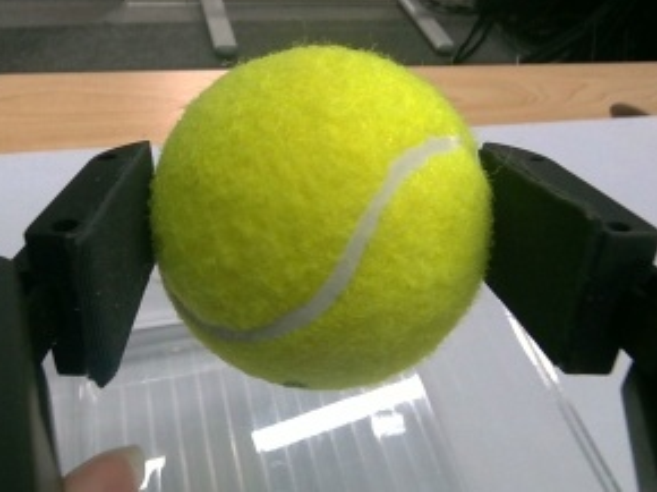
- Could a parallel gripper set to 4 centimetres close around the tennis ball? (yes/no)
- no
